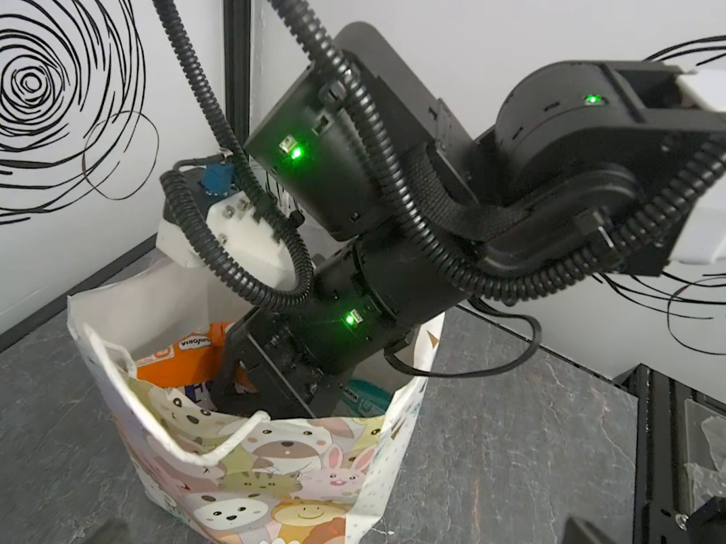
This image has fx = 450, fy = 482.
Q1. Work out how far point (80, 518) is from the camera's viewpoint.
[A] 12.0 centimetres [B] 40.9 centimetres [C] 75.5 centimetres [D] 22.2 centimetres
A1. [B]

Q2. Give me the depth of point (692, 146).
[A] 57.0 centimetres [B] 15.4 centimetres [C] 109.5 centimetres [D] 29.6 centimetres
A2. [B]

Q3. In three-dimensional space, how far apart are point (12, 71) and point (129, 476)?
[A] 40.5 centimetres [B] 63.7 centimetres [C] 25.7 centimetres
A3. [A]

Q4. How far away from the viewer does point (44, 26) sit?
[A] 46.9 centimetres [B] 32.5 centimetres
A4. [A]

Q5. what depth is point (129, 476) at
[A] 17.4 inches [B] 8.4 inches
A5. [A]

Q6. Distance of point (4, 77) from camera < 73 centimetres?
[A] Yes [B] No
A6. [A]

